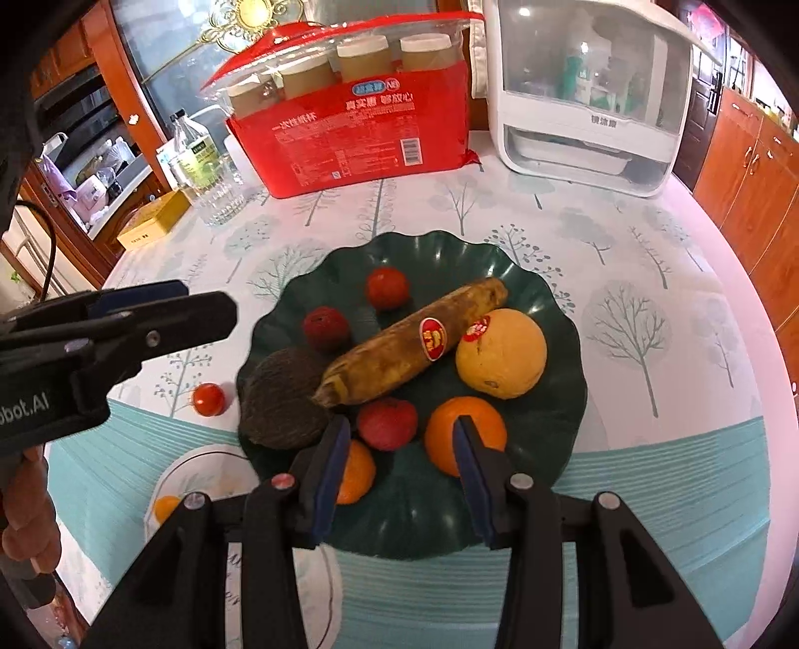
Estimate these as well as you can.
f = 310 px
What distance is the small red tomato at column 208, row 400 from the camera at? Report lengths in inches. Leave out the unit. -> 8.1
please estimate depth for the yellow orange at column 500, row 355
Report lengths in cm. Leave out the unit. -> 15.9
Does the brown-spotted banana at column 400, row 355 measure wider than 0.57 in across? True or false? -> True.
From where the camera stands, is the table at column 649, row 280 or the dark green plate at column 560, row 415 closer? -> dark green plate
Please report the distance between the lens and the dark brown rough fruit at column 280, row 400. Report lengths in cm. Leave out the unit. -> 15.9
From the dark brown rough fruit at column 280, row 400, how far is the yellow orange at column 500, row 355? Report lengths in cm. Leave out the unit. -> 12.3
